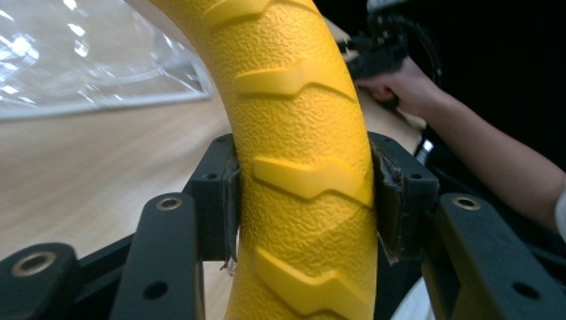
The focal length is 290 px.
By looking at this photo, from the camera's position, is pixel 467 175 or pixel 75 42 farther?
pixel 467 175

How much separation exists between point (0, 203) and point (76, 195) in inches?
1.59

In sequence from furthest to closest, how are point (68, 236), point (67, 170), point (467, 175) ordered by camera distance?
point (467, 175)
point (67, 170)
point (68, 236)

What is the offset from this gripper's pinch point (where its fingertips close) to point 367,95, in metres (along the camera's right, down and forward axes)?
(0.130, -0.110, 0.367)

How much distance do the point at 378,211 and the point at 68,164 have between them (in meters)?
0.235

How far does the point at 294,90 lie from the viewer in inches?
3.05

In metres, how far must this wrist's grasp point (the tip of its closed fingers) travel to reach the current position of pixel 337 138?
0.032

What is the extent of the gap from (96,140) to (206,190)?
21.5 cm

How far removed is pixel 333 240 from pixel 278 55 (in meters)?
0.053

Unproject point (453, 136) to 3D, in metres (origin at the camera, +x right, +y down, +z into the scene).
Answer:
(0.252, -0.035, 0.426)

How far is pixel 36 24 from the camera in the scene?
289 millimetres

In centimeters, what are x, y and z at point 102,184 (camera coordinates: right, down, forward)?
(-14.0, 1.9, 22.2)

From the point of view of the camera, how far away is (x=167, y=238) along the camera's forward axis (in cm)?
6.2

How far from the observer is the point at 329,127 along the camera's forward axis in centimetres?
8.1

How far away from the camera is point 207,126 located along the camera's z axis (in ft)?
0.991

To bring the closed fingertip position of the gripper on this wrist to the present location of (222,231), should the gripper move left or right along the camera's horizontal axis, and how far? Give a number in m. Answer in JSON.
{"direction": "left", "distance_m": 0.027}

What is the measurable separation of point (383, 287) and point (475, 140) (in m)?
0.260

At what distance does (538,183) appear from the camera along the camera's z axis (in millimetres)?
414

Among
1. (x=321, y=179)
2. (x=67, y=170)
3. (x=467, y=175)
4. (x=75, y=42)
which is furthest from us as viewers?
(x=467, y=175)

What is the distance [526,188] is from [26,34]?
0.641 meters

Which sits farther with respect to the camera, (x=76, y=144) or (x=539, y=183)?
(x=539, y=183)

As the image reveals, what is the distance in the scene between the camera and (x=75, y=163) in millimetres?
223

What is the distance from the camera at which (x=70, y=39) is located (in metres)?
0.296

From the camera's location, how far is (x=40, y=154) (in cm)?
21.7

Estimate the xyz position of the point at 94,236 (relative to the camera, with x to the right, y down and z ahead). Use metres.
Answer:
(-0.131, 0.053, 0.200)

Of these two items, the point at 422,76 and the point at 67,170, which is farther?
the point at 422,76

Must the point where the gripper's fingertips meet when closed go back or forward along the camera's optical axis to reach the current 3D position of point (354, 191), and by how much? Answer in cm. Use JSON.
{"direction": "back", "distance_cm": 2.9}
